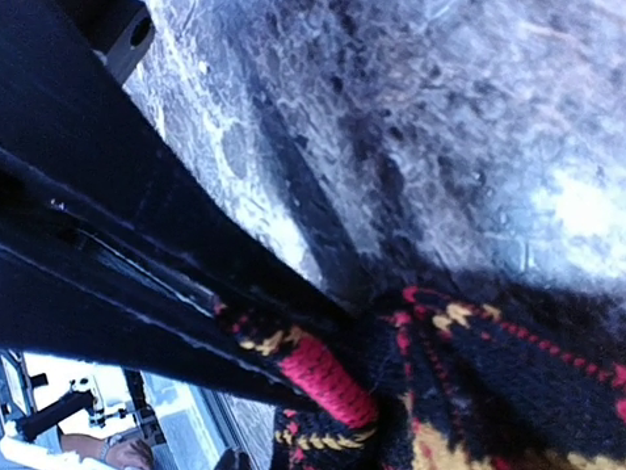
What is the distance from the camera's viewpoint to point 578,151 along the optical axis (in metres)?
0.041

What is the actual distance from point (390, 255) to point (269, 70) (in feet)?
0.158

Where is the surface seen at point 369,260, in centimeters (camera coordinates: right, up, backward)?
(1.0, -0.4, -7.8)

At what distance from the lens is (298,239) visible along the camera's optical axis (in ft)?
0.325

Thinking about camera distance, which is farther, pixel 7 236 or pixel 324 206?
pixel 324 206

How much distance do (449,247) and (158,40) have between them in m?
0.152

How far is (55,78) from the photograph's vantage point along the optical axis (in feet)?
0.147

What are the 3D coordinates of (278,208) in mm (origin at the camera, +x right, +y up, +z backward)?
(-8, 6, -104)

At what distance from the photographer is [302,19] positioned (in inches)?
3.04

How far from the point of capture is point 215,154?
0.434 feet

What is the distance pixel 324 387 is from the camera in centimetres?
6.4

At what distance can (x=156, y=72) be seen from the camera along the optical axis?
6.82 inches

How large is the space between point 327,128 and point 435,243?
30 millimetres

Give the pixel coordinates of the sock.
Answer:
(519,458)

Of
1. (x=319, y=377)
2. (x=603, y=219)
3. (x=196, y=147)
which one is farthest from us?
(x=196, y=147)

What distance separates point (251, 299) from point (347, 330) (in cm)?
1.7

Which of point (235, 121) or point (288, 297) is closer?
point (288, 297)

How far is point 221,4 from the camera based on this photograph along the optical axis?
105 mm
